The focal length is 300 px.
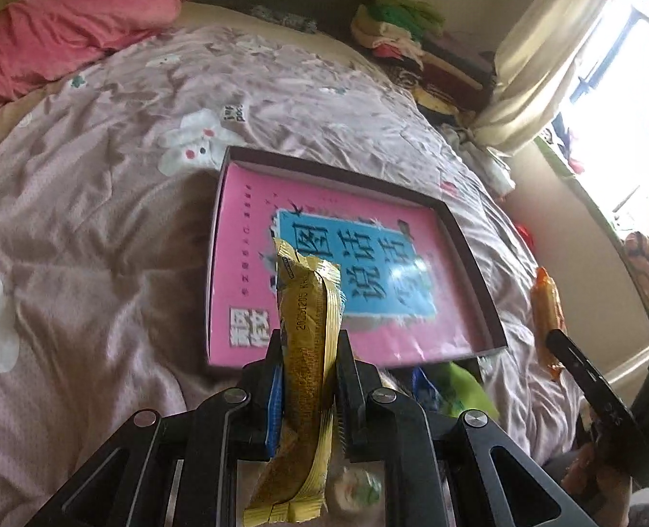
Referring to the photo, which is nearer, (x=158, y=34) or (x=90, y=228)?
(x=90, y=228)

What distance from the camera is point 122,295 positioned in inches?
6.86

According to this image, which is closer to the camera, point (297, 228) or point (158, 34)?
point (297, 228)

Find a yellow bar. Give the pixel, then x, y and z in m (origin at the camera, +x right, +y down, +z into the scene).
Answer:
(306, 366), at (-0.006, 0.033, 0.091)

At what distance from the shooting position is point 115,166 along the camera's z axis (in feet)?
0.754

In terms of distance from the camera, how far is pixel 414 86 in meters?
1.409

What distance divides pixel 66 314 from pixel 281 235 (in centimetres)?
20.2

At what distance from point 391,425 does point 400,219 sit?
33.5cm

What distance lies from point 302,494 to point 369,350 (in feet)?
0.569

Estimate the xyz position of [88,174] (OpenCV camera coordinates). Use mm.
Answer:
(-227, -86, 210)

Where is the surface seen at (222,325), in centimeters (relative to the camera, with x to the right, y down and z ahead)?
(-7.4, 4.5, 20.4)

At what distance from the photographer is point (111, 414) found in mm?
116

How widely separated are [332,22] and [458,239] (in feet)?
6.041

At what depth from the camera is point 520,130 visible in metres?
1.334

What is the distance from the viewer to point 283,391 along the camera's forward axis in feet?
0.290

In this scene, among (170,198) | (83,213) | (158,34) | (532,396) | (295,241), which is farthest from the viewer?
(158,34)

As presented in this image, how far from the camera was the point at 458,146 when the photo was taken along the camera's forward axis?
4.652 ft

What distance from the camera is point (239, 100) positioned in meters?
0.408
